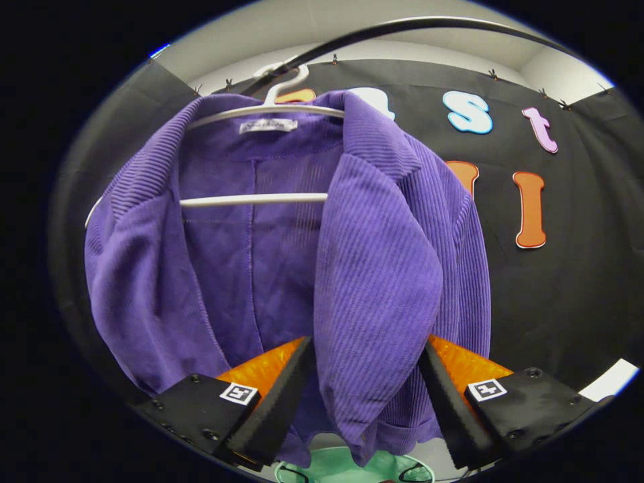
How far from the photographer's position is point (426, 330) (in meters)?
0.096

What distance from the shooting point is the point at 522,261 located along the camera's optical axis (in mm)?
525

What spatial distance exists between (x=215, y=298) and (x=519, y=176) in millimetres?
923

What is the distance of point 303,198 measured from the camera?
164 mm

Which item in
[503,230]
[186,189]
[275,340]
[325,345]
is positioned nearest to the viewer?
[325,345]

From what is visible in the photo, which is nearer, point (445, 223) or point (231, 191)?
point (445, 223)

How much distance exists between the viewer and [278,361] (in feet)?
0.349

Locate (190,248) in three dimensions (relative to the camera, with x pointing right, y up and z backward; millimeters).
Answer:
(-123, -6, -173)

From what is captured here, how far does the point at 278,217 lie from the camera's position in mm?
189

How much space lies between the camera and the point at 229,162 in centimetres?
17.8

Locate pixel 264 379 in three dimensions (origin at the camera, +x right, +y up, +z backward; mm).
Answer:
(-32, -76, -84)

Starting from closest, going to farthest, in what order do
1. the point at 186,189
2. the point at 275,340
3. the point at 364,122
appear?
1. the point at 364,122
2. the point at 186,189
3. the point at 275,340

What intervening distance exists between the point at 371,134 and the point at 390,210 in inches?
2.76

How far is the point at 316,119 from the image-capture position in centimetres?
17.4

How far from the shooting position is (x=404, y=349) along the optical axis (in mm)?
94

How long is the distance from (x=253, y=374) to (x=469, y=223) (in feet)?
0.704

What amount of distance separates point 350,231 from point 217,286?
15.0 cm

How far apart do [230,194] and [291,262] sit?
0.090 m

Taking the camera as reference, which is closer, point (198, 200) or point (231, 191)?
point (198, 200)

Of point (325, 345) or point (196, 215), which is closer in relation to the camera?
point (325, 345)

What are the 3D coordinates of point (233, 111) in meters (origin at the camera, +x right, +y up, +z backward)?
(-0.092, 0.139, -0.159)

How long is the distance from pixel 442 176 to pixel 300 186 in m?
0.129

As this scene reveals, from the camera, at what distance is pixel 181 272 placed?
0.140m
